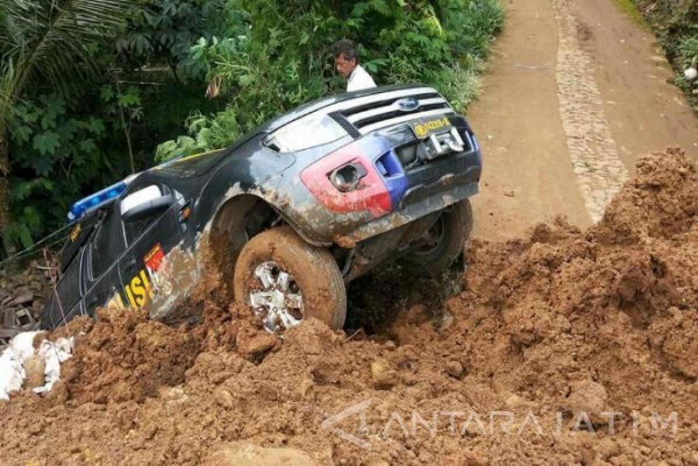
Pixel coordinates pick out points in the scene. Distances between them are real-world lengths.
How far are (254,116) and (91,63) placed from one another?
263cm

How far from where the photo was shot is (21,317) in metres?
8.69

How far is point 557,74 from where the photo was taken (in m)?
9.46

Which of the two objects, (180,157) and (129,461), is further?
(180,157)

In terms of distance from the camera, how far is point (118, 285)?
4832 millimetres

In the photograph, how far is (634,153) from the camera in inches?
284

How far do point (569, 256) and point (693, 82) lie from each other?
6.07 metres

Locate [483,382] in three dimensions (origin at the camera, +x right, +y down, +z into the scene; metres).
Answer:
(0.72, 0.80, 3.65)

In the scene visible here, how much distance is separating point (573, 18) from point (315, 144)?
9805mm

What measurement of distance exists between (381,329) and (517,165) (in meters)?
2.86

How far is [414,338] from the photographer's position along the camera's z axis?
4.45 metres

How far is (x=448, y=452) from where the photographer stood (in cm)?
278

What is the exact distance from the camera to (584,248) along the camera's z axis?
4.08 metres

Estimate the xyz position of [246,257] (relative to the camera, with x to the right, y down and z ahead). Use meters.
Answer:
(-0.59, 0.14, 3.92)

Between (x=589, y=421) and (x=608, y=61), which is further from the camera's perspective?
(x=608, y=61)

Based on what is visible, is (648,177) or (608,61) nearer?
(648,177)

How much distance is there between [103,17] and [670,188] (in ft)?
19.6

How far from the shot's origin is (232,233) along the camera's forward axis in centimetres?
419

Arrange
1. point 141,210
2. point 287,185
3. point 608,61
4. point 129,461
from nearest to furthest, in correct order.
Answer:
point 129,461
point 287,185
point 141,210
point 608,61

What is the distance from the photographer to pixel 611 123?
7930 mm

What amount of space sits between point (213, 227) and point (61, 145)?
574cm

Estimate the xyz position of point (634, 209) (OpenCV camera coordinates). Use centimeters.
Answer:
(175, -14, 417)

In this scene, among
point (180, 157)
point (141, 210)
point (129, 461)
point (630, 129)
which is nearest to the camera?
point (129, 461)
